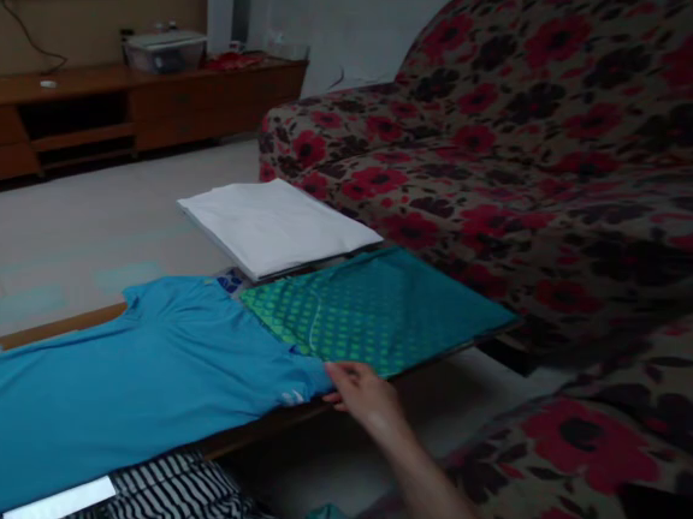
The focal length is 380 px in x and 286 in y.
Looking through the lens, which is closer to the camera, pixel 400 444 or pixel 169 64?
pixel 400 444

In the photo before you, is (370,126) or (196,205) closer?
(196,205)

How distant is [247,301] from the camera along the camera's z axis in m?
0.595

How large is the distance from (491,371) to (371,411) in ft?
2.824

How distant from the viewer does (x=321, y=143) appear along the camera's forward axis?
116.6 centimetres

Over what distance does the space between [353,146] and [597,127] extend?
581 mm

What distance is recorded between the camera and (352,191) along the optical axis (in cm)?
112.5

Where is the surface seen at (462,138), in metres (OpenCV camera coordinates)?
(0.341, -0.527, 1.504)

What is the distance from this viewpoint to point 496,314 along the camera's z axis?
72.1 centimetres

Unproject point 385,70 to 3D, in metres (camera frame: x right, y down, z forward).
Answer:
(0.142, -1.135, 1.945)

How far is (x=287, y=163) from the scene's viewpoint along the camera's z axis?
1.263m

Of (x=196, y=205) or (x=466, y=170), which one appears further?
(x=466, y=170)

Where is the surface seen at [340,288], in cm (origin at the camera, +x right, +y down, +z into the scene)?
(-1.3, 6.5, 67.5)

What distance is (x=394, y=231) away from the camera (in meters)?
1.155

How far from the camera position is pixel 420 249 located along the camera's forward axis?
1.139 m

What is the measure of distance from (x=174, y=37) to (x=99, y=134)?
2.206 feet

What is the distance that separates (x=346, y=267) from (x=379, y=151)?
0.717 metres

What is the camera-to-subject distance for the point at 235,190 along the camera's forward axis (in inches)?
33.37

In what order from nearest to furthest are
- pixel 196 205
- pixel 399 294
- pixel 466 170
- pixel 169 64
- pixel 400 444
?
pixel 400 444 → pixel 399 294 → pixel 196 205 → pixel 466 170 → pixel 169 64

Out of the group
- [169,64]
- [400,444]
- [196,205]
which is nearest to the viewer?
[400,444]

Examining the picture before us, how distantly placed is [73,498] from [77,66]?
2.202 m

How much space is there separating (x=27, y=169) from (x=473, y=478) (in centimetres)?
190.5

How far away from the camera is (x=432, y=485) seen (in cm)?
35.5
